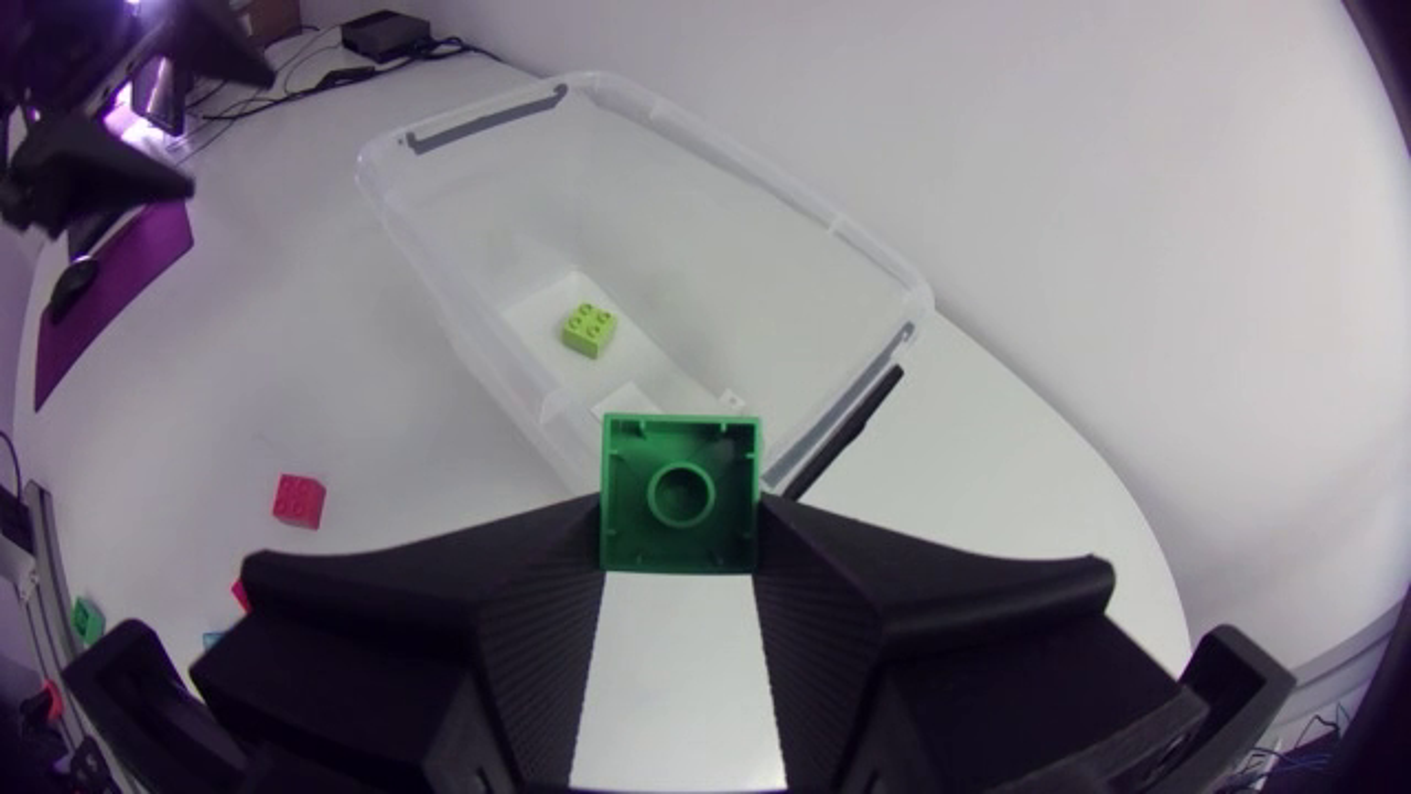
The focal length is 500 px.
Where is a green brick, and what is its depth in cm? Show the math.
Location: (677, 459)
Edges: (677, 573), (681, 418)
Apparent span = √((681 − 677)² + (573 − 418)²) = 155 px
True span ≈ 3.1 cm
Depth = focal length × true span / apparent span = 500 × 3.1 / 155 = 10.0 cm
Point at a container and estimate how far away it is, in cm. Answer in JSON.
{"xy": [565, 199], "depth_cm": 37.1}
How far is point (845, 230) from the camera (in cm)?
25.4
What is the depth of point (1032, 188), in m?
0.366
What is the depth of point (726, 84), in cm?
51.1
